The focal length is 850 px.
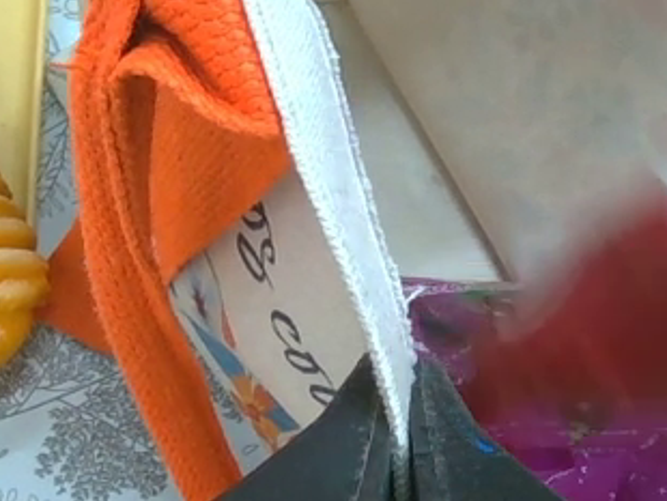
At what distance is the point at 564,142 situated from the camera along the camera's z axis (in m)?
0.34

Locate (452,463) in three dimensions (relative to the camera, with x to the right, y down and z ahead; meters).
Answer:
(0.014, 0.024, 0.094)

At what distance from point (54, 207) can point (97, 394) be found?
0.245 feet

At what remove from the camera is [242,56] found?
111 millimetres

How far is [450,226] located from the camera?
38.0cm

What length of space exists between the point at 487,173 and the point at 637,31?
97 millimetres

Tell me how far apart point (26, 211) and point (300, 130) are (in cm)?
25.2

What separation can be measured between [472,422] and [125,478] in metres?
0.24

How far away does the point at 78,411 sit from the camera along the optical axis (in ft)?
1.05

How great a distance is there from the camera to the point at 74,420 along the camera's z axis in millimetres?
319

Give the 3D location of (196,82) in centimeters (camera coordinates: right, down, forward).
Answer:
(-1.8, -2.3, 11.7)

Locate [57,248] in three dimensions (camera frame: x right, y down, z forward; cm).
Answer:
(-10.2, -0.1, 32.4)

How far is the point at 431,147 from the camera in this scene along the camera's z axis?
388mm

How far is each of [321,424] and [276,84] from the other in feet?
0.14

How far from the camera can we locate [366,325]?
0.343ft

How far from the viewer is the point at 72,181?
343 mm

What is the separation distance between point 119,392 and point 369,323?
0.24 meters

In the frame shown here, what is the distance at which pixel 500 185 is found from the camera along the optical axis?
367 mm
